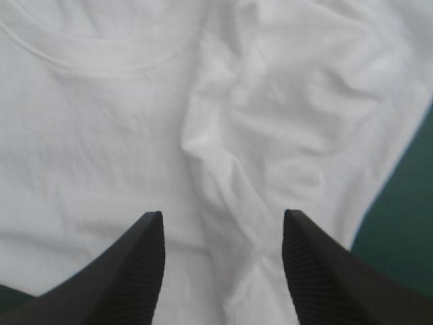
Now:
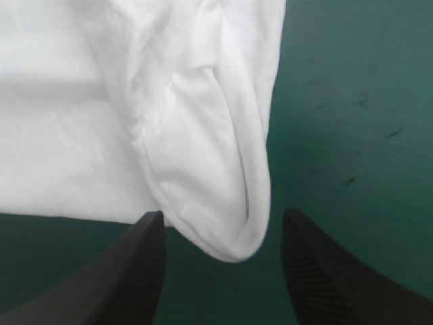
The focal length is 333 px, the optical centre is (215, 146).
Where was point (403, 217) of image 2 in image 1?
out of view
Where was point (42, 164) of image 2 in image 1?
hidden
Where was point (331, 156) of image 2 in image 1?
out of view
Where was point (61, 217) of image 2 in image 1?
out of view
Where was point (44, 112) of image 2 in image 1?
hidden
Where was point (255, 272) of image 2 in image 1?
out of view
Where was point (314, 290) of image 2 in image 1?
on the gripper
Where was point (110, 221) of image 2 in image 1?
out of view
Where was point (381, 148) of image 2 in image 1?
out of view
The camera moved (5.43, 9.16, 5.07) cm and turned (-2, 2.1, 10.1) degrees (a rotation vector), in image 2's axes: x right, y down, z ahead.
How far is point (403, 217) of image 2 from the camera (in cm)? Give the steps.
Match in image 1: out of view, so can't triangulate
Depth ≈ 17.5 cm
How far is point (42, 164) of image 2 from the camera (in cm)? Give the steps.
Match in image 1: hidden, so can't triangulate
Depth ≈ 18.8 cm
